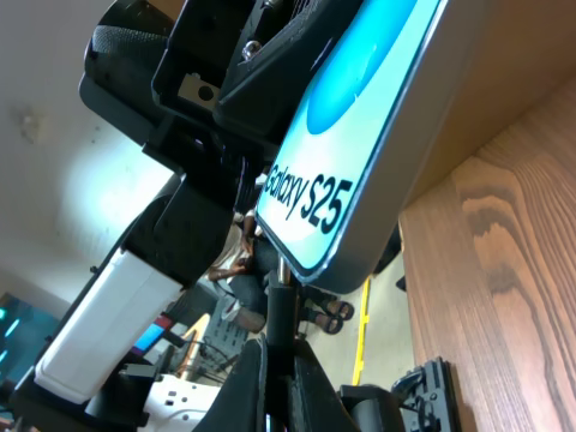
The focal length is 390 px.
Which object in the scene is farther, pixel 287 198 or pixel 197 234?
pixel 197 234

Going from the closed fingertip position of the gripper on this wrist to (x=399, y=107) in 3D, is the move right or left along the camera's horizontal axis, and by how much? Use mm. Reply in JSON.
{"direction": "right", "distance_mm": 17}

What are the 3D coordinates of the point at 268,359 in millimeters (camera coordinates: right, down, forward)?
(-4, 31, 83)

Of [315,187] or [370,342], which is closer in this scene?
[315,187]

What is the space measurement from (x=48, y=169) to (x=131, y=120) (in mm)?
3330

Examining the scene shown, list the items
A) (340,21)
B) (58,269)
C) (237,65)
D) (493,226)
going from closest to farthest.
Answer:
1. (340,21)
2. (237,65)
3. (493,226)
4. (58,269)

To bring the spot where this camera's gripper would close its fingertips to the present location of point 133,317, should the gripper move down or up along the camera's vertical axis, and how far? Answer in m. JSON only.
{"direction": "down", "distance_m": 0.041}

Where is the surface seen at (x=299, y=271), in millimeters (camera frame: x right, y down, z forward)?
(2, 9, 62)

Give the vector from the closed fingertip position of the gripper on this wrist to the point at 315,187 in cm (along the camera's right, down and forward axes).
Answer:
(0.7, -4.0, -2.5)

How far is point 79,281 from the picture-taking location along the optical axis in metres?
3.549

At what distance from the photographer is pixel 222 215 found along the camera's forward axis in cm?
24.4

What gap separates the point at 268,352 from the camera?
85 millimetres

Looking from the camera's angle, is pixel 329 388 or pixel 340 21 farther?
pixel 340 21

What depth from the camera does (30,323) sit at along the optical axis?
12.411ft

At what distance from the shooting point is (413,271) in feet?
2.317

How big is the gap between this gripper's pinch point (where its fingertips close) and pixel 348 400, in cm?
33.2

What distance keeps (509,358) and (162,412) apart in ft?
1.282

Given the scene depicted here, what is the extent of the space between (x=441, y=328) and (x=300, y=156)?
0.565m

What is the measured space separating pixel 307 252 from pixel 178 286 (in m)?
0.225

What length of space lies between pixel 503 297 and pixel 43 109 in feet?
10.452

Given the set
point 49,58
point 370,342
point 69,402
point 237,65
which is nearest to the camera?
point 237,65

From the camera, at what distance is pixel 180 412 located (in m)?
0.357

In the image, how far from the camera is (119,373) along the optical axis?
37.2 centimetres

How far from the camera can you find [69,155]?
2.928 m

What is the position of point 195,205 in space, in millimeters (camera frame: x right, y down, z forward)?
(-57, -6, 239)

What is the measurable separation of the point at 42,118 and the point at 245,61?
3.299 m

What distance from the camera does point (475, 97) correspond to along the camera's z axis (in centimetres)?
69.3
